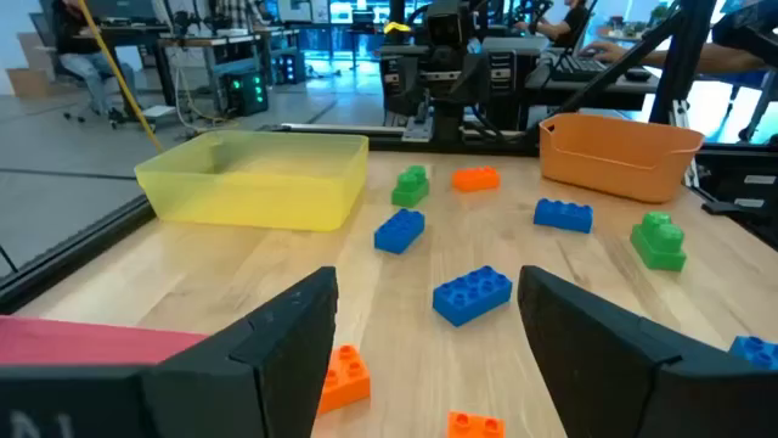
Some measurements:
[INFO] the blue block at [466, 297] long side: 68 mm
[INFO] width of the green block at [658, 236] in scene: 59 mm
[INFO] the blue block at [466, 297] - width: 34 mm
[INFO] farther from viewpoint the blue block at [466, 297] vs the green block at [658, 236]: the green block
